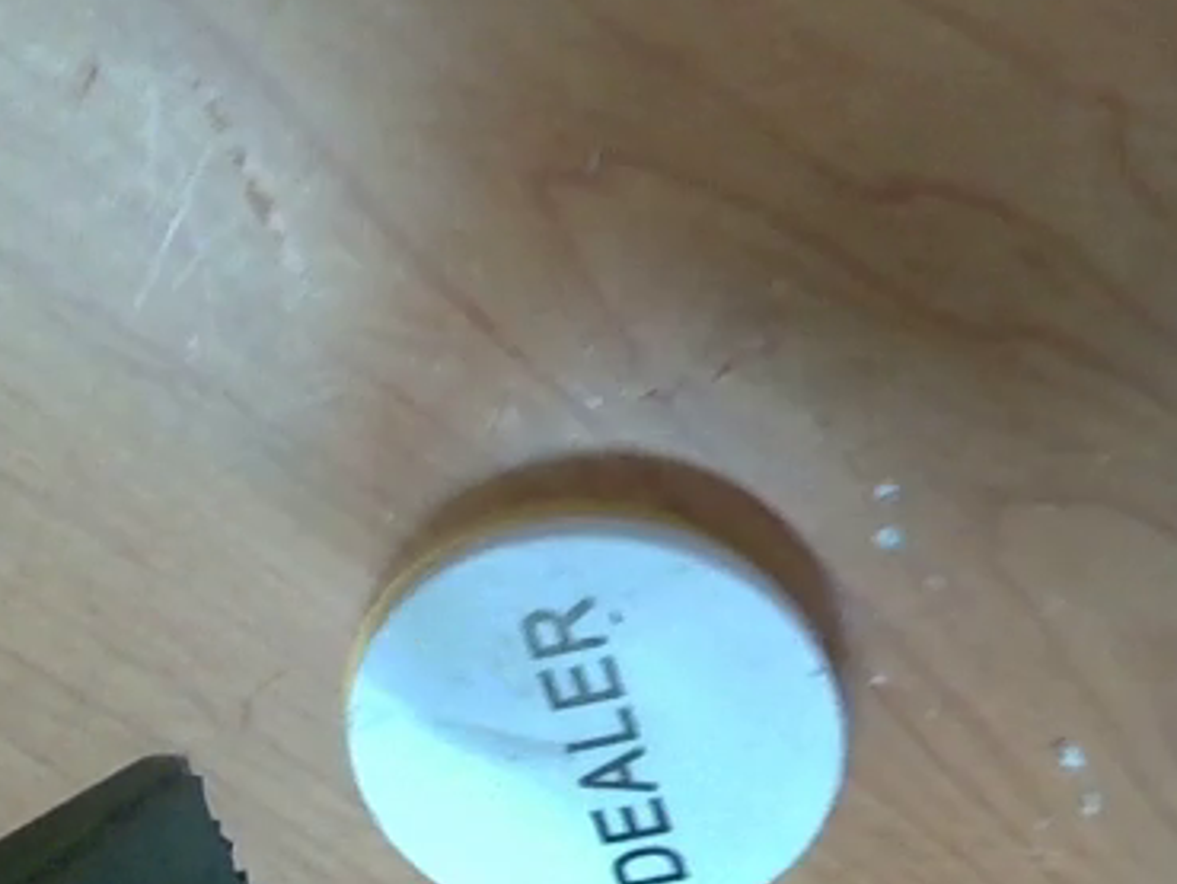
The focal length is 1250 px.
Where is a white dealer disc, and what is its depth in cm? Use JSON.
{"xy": [598, 710], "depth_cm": 11.8}
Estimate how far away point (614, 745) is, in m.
0.119
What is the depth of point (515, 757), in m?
0.120
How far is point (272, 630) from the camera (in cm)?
12.3
